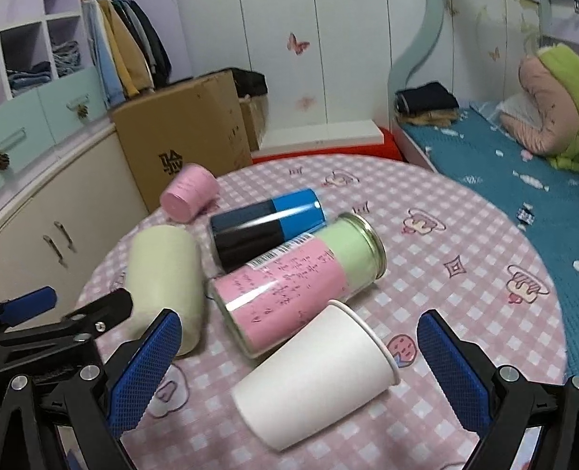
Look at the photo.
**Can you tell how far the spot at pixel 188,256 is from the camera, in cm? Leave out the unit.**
24.9

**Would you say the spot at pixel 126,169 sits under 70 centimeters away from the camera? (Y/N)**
N

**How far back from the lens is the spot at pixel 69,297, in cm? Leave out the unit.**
71.1

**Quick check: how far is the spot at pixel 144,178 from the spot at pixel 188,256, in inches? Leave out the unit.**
39.7

